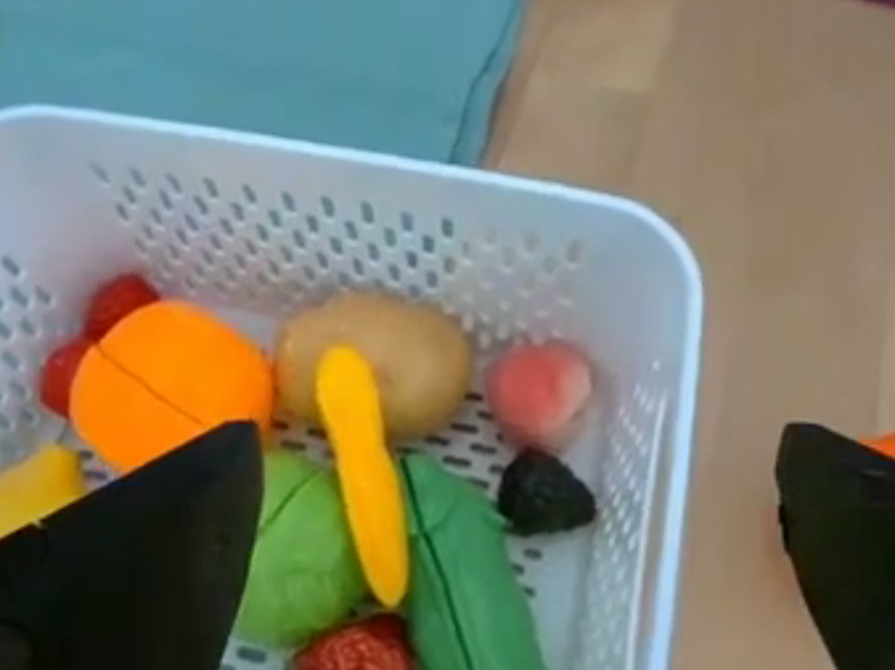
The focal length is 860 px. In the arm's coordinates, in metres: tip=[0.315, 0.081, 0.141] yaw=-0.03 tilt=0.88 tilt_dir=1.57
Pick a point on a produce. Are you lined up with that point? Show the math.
Produce: at (504, 599)
Where the gripper would land if lowered vertically: (510, 633)
Offset right in the image ≈ -0.001 m
Offset up in the image ≈ 0.009 m
Image right, in the arm's axes = (cos(yaw), sin(yaw)) = (cos(-0.03), sin(-0.03)) = (1.000, -0.030)
Image up, in the arm's axes = (-sin(yaw), cos(yaw)) = (0.030, 1.000)
Move = offset right × image right + offset up × image up = -0.001 × (1.000, -0.030) + 0.009 × (0.030, 1.000) = (-0.001, 0.009) m
New position = tip + move = (0.315, 0.081) + (-0.001, 0.009) = (0.314, 0.090) m
Distance to move = √((-0.001)² + 0.009²) = 0.009 m
Lined up (within 0.02 m)? 0.009 < 0.02, so yes
